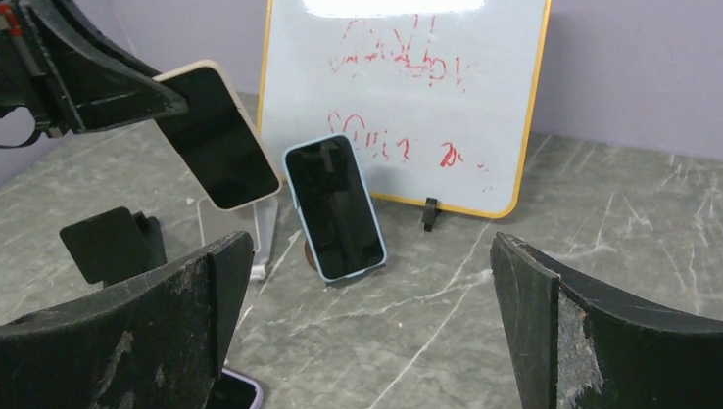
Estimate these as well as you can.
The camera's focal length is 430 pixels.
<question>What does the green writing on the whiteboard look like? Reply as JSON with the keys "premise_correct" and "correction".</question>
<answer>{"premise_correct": false, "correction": "The writing on the whiteboard is red, not green."}</answer>
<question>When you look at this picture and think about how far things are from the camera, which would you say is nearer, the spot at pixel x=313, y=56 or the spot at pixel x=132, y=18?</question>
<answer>The spot at pixel x=313, y=56</answer>
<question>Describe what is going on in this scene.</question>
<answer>A black robot gripper at the upper left holds a phone with a dark screen above a grey marbled surface. Another phone leans upright nearby, with stands around it and part of a third phone at the bottom edge. Behind them is a whiteboard with handwriting on it, and the camera's own black gripper fingers show at the lower left and right.</answer>
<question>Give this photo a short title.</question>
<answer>Robot gripper holding a phone</answer>
